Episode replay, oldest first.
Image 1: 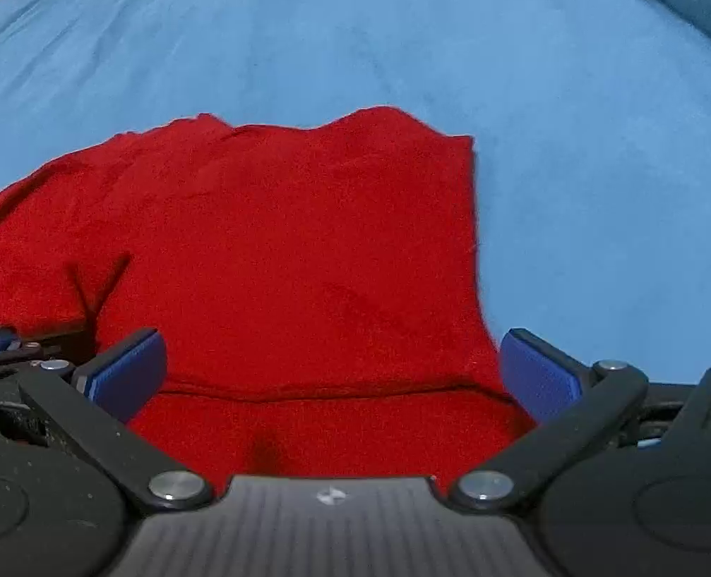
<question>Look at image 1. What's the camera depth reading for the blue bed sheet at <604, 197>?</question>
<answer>9.8 inches.</answer>
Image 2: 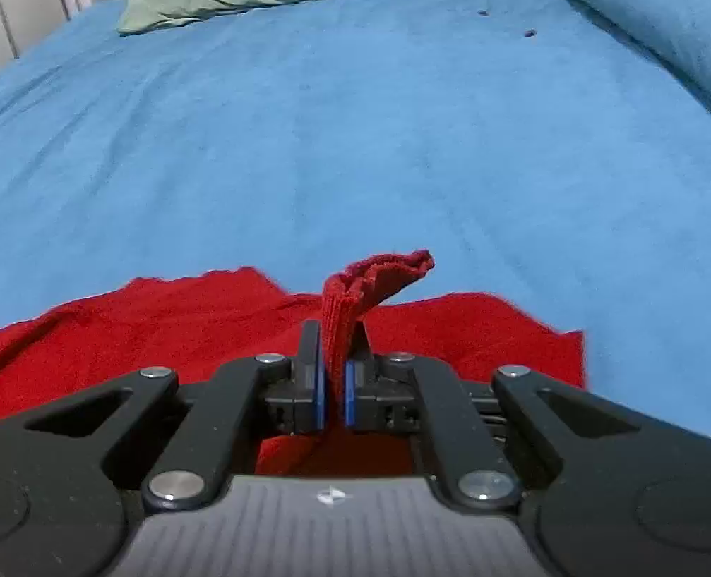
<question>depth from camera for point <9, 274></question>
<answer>14.0 inches.</answer>
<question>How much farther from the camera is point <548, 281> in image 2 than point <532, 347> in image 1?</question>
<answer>6.4 inches.</answer>
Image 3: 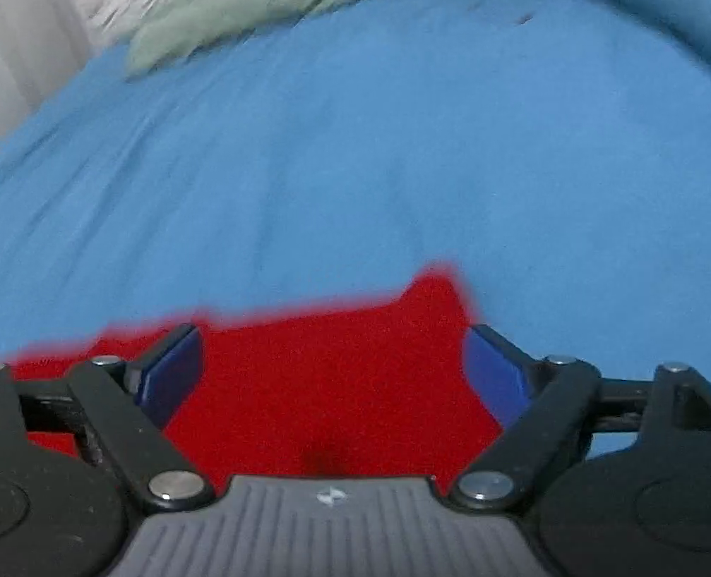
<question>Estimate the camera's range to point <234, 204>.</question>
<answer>16.0 inches.</answer>
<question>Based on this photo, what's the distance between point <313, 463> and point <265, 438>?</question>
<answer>1.1 inches.</answer>
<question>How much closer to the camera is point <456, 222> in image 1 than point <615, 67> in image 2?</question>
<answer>8.6 inches.</answer>
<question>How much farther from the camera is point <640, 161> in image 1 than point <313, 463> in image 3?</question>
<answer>1.9 inches.</answer>
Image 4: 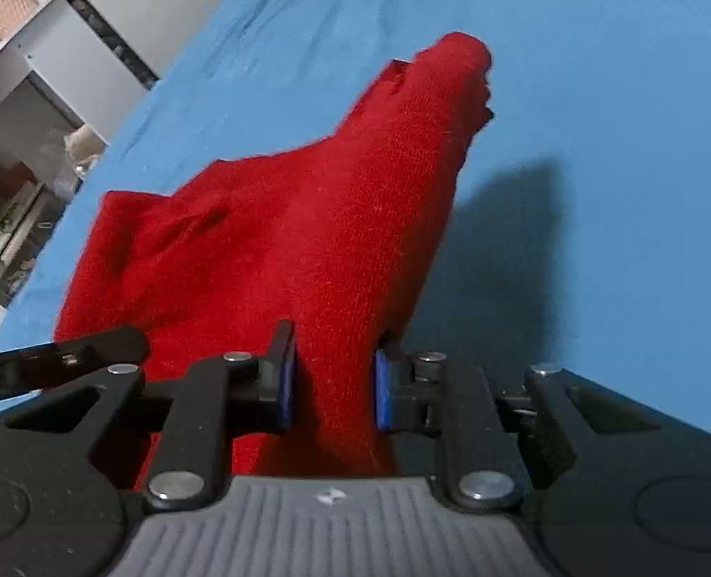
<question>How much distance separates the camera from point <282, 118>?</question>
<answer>21.7 inches.</answer>
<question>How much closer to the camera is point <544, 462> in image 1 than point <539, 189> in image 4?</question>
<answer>9.3 inches.</answer>
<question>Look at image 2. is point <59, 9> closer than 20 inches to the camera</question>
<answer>No.</answer>
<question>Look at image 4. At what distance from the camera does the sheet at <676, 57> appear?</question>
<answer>11.5 inches.</answer>
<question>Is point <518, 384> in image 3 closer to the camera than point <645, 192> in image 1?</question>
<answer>Yes.</answer>
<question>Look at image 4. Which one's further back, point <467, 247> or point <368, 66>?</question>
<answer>Point <368, 66>.</answer>
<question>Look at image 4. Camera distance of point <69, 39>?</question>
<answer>38.7 inches.</answer>
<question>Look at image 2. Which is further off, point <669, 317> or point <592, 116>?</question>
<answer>Point <592, 116>.</answer>
